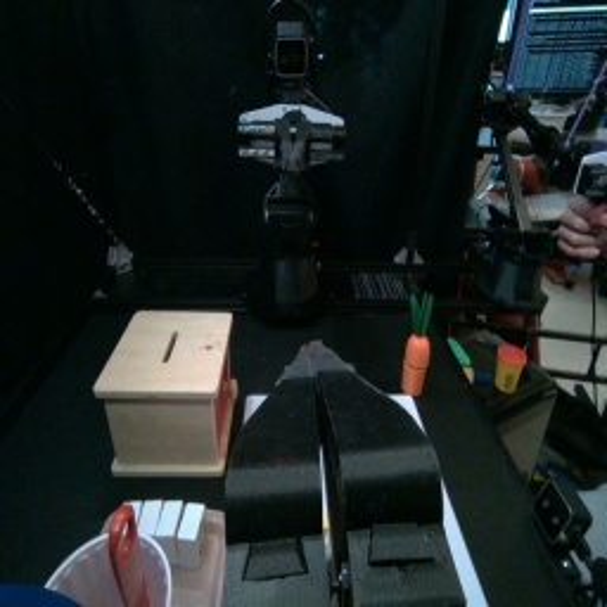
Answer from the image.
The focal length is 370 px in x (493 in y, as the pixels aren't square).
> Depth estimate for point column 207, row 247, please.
944 mm.
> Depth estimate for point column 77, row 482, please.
469 mm.
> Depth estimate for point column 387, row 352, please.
670 mm.
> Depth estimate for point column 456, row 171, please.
885 mm.
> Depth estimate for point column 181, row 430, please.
466 mm.
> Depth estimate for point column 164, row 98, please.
830 mm.
